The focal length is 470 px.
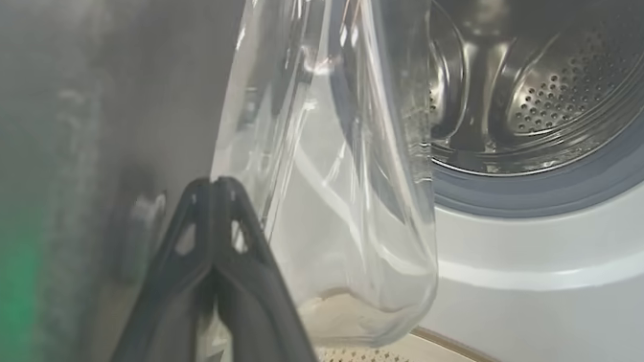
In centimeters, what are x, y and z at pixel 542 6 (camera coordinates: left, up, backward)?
(-32.8, 26.4, -75.9)

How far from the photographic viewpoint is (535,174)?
0.546m

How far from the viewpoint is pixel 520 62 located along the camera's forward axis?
31.62 inches

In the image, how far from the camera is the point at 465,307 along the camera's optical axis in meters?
0.593

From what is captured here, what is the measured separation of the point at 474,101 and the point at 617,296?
1.290 ft

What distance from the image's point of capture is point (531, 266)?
1.863 ft

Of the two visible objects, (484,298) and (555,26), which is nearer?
(484,298)

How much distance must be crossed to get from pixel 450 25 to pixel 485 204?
36.3 centimetres

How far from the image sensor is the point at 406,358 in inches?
24.73

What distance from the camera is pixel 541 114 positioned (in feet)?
2.738

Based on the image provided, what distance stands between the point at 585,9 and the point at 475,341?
50.5cm

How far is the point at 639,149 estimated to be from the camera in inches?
19.34

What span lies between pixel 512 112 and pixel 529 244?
344mm

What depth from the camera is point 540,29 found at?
77.6 cm

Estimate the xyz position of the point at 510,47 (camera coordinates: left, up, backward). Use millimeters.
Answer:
(-292, 211, -794)

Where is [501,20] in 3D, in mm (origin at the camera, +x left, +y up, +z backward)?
(-275, 250, -777)

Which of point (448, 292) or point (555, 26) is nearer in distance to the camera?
point (448, 292)

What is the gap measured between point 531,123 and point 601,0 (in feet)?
0.674

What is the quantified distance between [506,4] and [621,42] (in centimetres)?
16.8

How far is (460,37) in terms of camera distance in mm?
798
